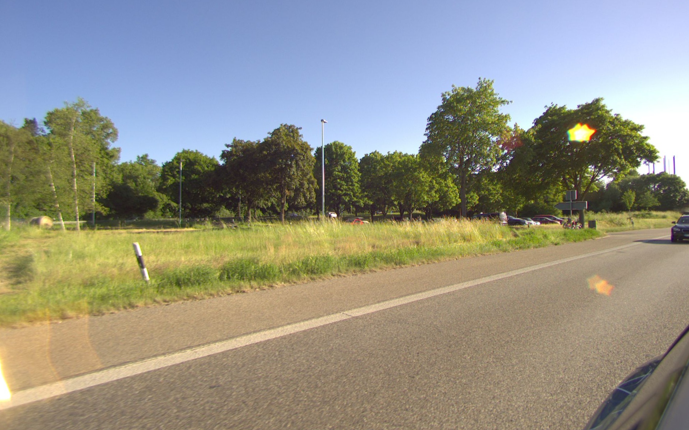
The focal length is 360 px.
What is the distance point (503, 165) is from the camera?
3495cm

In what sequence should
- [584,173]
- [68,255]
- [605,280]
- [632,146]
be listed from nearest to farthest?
[605,280] → [68,255] → [632,146] → [584,173]

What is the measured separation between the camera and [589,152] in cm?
3216

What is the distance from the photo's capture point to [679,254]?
13113mm

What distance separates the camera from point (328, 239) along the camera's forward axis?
15435 millimetres

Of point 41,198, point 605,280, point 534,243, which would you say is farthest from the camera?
point 41,198

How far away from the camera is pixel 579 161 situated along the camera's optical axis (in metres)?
33.3

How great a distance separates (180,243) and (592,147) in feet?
116

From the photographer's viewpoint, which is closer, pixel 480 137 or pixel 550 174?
pixel 480 137

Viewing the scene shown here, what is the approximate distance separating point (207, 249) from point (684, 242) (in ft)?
78.3

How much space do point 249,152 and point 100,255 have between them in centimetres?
3159

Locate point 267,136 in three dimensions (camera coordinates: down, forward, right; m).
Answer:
(-8.72, 41.03, -8.92)

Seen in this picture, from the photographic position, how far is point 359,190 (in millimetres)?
68520

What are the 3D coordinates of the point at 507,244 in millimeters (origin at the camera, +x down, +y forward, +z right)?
(1188, 15195, 6871)

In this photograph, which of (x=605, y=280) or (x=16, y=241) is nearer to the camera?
(x=605, y=280)

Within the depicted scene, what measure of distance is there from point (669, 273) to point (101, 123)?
91.9m

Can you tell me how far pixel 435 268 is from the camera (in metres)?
9.74

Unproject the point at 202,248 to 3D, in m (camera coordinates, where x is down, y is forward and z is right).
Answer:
(1.14, 12.52, -4.99)

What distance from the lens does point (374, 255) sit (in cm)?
979

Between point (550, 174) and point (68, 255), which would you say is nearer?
point (68, 255)

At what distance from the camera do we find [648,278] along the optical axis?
8.50 meters

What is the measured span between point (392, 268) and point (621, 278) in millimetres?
5296

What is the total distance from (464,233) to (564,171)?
23950mm
